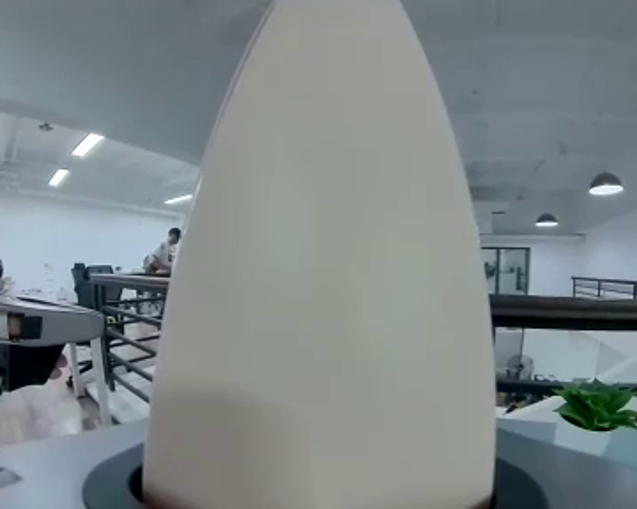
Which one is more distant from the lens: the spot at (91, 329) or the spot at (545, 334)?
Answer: spot at (545, 334)
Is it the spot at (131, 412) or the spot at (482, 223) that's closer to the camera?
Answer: spot at (131, 412)
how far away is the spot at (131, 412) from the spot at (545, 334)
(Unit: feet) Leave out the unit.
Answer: 25.1
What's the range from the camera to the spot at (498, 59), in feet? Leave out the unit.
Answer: 7.8
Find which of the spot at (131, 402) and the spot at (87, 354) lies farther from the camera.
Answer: spot at (87, 354)
